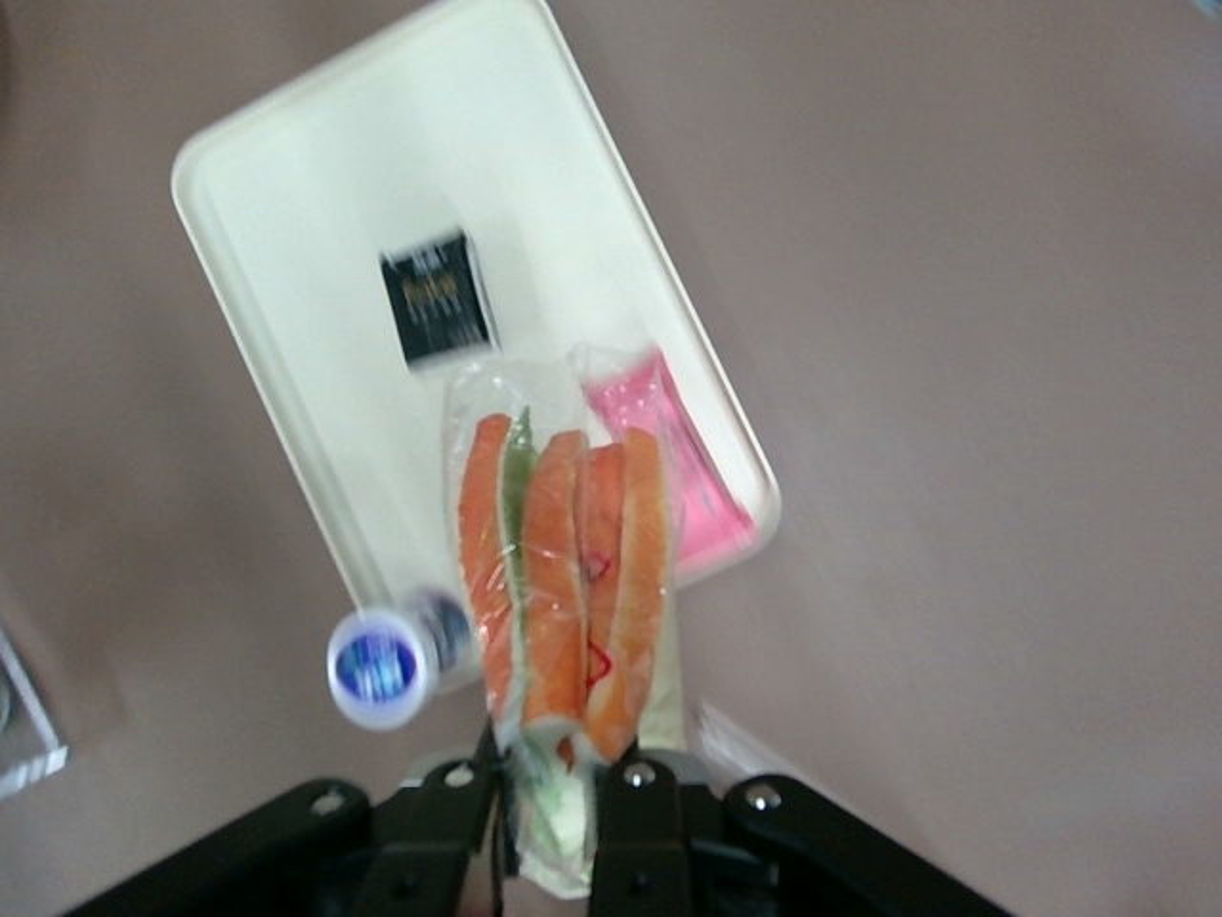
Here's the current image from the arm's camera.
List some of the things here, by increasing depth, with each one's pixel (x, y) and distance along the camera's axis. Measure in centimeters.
1. white bottle: [384, 663], 38.0 cm
2. pink plastic packet: [644, 394], 41.5 cm
3. black small box: [434, 287], 43.5 cm
4. white plastic tray: [478, 117], 45.8 cm

